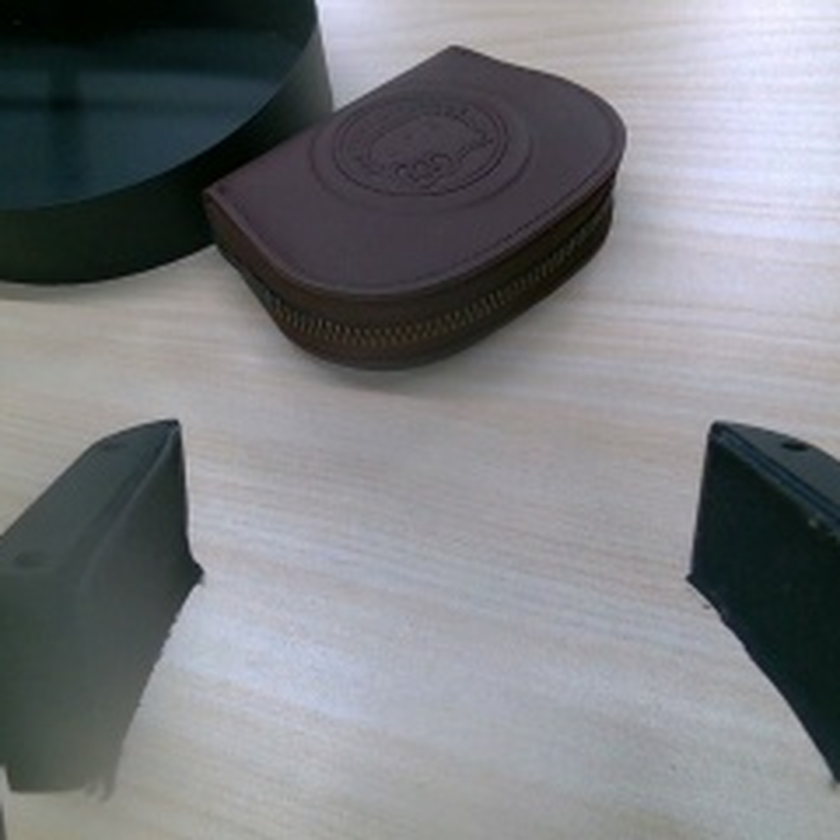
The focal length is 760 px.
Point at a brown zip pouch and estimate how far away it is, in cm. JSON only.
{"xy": [418, 218], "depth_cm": 18.8}
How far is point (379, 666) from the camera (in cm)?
15.2
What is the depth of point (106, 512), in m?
0.076
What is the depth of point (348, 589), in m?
0.162
